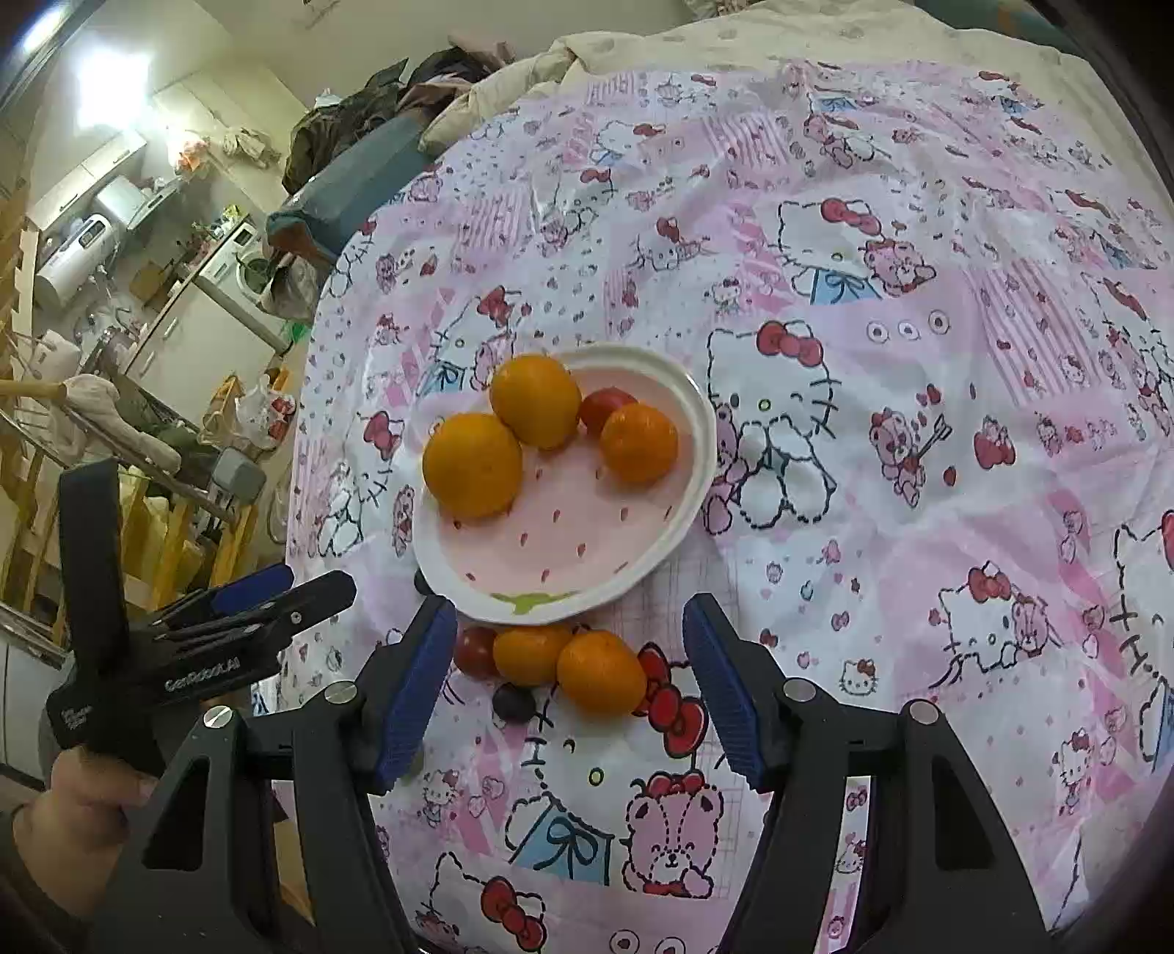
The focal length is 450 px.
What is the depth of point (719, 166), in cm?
33.0
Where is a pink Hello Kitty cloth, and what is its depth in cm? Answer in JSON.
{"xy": [915, 296], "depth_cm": 20.4}
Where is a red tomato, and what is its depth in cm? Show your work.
Position in the image: (601, 402)
Endpoints: (584, 425), (620, 389)
Size in the image = √((620 - 584)² + (425 - 389)²) = 51 px
Physical size ≈ 3.1 cm
Distance = focal length × physical size / size in the image = 450 × 3.1 / 51 = 27.4 cm
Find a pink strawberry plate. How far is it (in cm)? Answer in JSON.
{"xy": [577, 538], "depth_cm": 26.1}
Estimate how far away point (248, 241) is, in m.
1.96
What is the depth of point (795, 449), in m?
0.21
